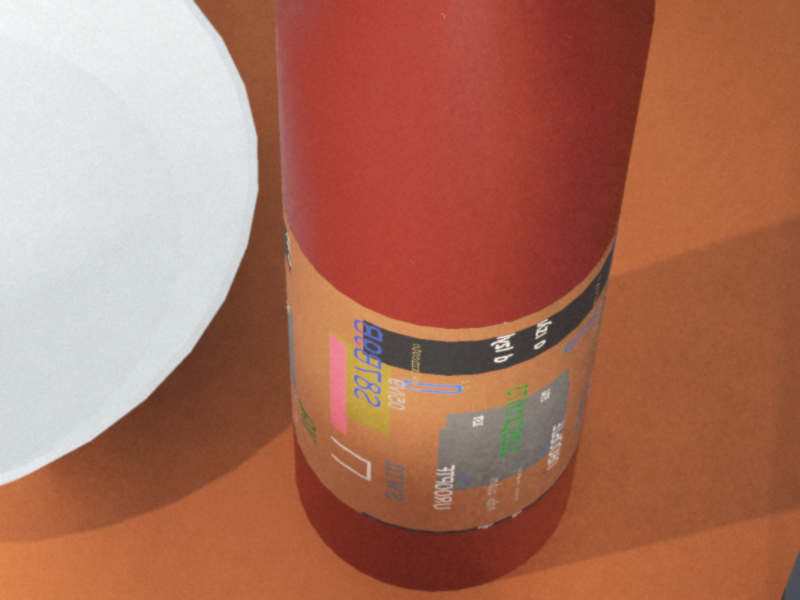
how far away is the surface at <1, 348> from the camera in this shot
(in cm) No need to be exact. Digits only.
74

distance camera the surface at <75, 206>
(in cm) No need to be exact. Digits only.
77

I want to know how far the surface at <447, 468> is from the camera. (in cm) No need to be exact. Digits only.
63

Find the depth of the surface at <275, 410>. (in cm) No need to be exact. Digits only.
73

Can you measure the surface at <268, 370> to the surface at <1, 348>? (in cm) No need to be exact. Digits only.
9

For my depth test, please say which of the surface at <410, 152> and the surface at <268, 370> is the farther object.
surface at <268, 370>

